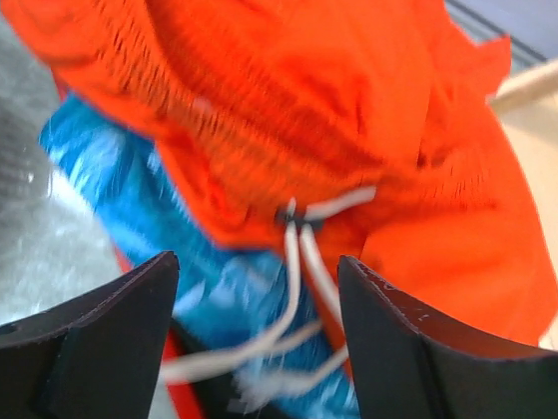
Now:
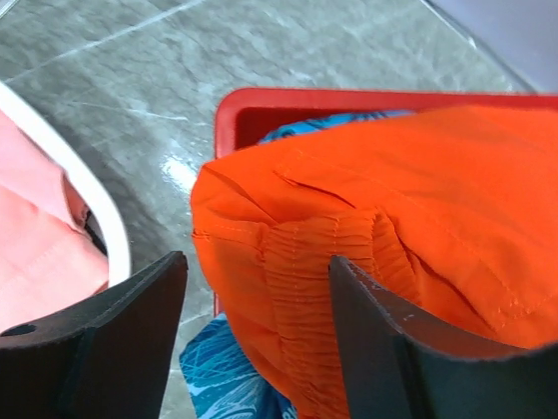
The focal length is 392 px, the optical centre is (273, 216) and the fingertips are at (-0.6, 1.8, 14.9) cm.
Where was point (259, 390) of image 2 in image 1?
[118, 141]
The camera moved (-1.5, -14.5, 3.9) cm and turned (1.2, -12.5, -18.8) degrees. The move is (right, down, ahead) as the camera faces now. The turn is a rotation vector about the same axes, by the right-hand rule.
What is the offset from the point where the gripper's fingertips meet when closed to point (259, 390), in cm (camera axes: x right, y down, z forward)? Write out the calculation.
Same point in image 1: (118, 141)
Lens distortion: small
With the camera's turn undone = (118, 141) rotated by (-1.2, 12.5, 18.8) degrees = (238, 123)
Parallax in y = 123 - 390 = -267 px
Pixels from centre = 123 - 216 = -93 px
Depth = (focal length · move down - pixels from centre · move ahead) / parallax = (392 · (-14.5) - (-93) · 3.9) / (-267) = (-5684 - (-362.7)) / (-267) = -5321.3 / (-267) = 19.9 cm
Right of the camera = (x - centre x) · depth / focal length = (259 - 273) · 19.9 / 392 = -0.7 cm
Down from the camera = (y - centre y) · depth / focal length = (390 - 216) · 19.9 / 392 = 8.8 cm
From the fingertips = (right, down, depth) - fingertips = (-0.7, 8.8, 19.9) - (-0.6, 1.8, 14.9) = (-0.1, 7.0, 5.0) cm
Between the fingers? no
